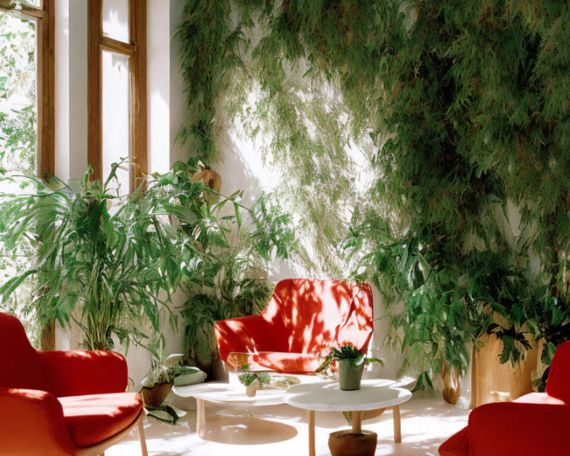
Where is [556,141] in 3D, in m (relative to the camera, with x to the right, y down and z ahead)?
(1.68, -0.54, 4.44)

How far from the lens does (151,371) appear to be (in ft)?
16.9

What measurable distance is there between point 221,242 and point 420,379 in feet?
6.02

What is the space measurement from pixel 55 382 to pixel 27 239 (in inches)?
46.2

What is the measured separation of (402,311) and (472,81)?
1746mm

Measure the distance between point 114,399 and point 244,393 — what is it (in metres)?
0.86

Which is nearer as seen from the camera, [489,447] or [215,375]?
[489,447]

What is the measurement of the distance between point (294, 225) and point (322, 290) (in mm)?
692

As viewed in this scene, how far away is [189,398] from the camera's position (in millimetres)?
5390

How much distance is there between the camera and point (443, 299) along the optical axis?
486cm

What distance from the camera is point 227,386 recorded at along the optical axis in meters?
4.53

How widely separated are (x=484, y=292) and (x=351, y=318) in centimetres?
92

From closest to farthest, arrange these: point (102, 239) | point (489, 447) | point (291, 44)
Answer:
point (489, 447)
point (102, 239)
point (291, 44)

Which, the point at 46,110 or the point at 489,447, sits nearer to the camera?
the point at 489,447

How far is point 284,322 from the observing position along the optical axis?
530cm

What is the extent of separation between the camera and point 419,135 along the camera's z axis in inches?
200

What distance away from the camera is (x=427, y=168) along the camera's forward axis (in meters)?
5.10

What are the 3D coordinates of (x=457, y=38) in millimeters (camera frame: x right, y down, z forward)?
(1160, -1278, 4855)

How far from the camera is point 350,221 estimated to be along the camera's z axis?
554 cm

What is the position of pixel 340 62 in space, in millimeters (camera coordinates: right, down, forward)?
(416, -1240, 5441)

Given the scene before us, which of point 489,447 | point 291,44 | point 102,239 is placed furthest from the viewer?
point 291,44

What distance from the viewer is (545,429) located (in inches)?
116

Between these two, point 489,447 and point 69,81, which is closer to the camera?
point 489,447
